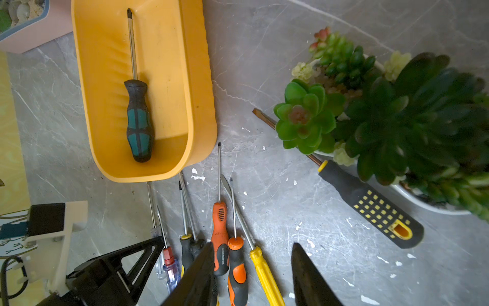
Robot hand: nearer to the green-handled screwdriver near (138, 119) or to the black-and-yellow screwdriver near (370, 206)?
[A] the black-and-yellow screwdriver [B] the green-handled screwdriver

A

